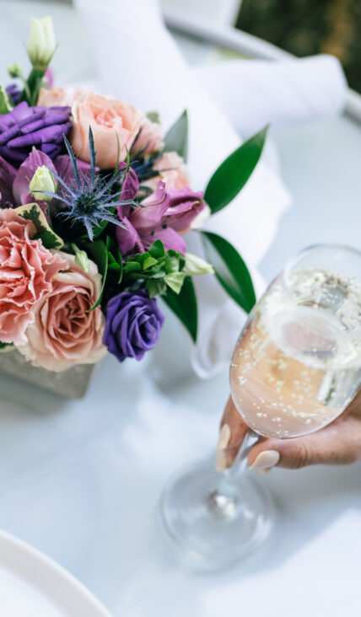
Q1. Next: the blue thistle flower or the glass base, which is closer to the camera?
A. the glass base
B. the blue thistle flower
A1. B

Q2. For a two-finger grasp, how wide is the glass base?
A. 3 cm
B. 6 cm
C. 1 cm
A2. B

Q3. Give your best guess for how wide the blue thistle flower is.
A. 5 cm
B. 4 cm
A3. A

